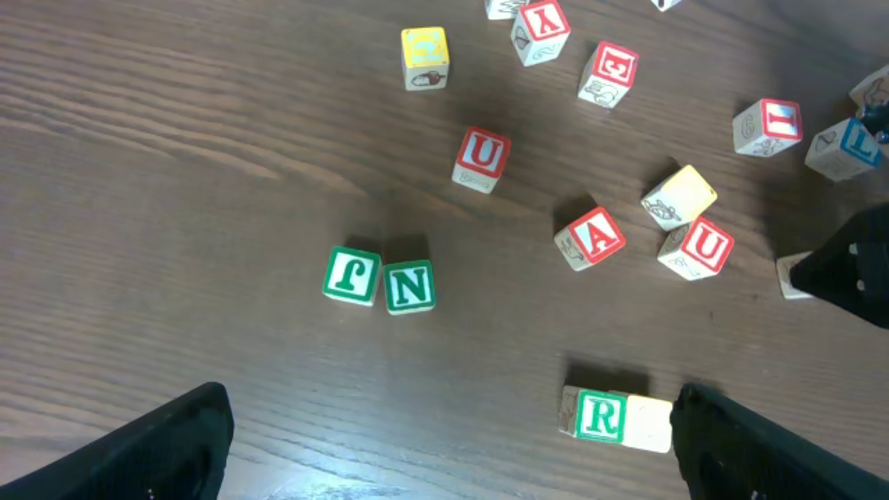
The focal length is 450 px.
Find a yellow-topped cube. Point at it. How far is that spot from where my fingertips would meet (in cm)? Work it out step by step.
Where the fingertips would meet: pixel (443, 410), depth: about 9.5 cm
Yellow-topped cube: pixel (681, 199), depth: about 30.2 cm
Forward = object depth - fingertip depth = 30.2 - 9.5 = 20.7 cm
Right of the fingertips: about 15.8 cm
Down from the fingertips: about -6.8 cm
Total distance = sqrt(forward^2 + right^2 + down^2) = sqrt(20.7^2 + 15.8^2 + (-6.8)^2) = 26.9 cm
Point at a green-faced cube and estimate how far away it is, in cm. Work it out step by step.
Position in the image: (353, 265)
Edges: (347, 302), (358, 250)
Span in pixels = sqrt((358 - 347)^2 + (302 - 250)^2) = 53 px
Actual span: about 3.2 cm
Distance = focal length * actual span / span in pixels = 450 * 3.2 / 53 = 27.2 cm
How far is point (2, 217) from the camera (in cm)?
29.0
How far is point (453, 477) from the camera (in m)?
0.283
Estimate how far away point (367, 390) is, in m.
0.289
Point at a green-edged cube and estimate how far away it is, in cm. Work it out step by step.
Position in the image: (591, 410)
Edges: (560, 410), (624, 420)
Span in pixels = sqrt((624 - 560)^2 + (420 - 410)^2) = 65 px
Actual span: about 3.9 cm
Distance = focal length * actual span / span in pixels = 450 * 3.9 / 65 = 27.0 cm
